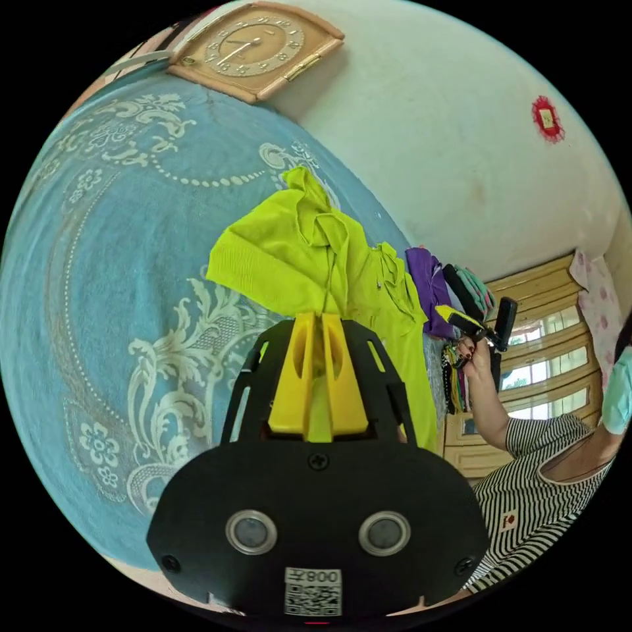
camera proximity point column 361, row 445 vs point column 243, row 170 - point column 361, row 445
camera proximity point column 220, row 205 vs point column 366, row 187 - point column 220, row 205
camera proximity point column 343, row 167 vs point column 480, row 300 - point column 343, row 167
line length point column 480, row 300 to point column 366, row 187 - 76.8 cm
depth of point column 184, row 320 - 13.6 cm
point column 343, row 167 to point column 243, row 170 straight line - 46.0 cm
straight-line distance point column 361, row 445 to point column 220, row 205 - 25.8 cm
